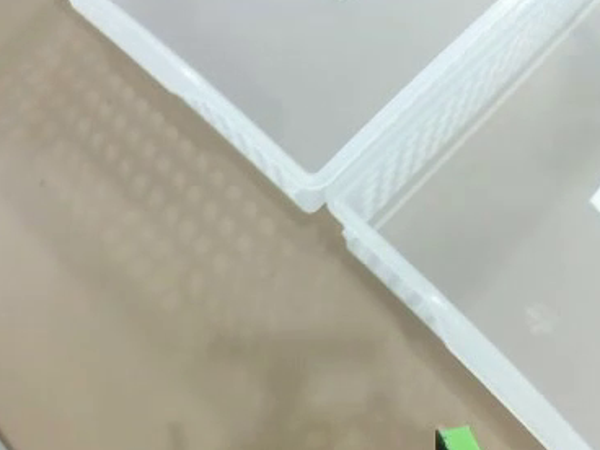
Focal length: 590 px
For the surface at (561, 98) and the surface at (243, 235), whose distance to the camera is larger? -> surface at (561, 98)
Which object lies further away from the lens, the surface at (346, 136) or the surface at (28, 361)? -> surface at (346, 136)
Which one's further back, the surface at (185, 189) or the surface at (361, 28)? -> surface at (361, 28)
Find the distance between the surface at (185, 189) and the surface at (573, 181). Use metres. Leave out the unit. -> 0.215
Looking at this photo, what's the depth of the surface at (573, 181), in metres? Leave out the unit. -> 0.315
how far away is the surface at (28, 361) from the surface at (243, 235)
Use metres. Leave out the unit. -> 0.122
